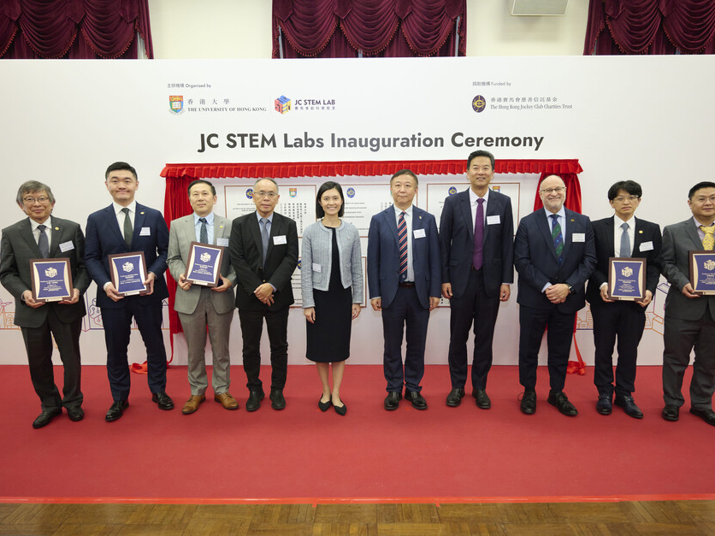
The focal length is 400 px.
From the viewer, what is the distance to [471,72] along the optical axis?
4.00 metres

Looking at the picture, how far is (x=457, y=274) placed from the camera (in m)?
3.20

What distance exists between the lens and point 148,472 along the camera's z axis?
257 centimetres

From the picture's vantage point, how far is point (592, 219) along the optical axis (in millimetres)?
4150

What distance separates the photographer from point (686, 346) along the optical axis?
10.2ft

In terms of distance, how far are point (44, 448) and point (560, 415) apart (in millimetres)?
3928

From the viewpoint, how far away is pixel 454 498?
2.28m

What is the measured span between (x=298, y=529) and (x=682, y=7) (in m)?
6.73

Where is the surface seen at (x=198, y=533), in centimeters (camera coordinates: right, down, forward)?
(-82, 137, 205)

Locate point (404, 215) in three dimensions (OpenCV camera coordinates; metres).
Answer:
(0.38, -0.42, 3.18)

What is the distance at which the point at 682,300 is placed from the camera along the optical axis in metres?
3.07

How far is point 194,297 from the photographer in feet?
10.7

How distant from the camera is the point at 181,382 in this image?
4.00 m

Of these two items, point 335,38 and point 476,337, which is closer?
point 476,337

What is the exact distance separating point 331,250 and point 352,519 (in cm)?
176

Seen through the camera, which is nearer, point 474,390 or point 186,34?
point 474,390

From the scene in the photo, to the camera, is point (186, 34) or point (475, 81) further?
point (186, 34)

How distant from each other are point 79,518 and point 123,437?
2.77 ft

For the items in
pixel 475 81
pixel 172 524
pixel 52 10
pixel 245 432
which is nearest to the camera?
pixel 172 524

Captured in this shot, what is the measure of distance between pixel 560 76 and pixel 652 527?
152 inches

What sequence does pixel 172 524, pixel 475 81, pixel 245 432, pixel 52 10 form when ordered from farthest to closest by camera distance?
pixel 52 10 → pixel 475 81 → pixel 245 432 → pixel 172 524

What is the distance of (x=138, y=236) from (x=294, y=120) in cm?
191

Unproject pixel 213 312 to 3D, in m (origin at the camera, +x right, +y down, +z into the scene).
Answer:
(-1.19, 0.37, 3.29)
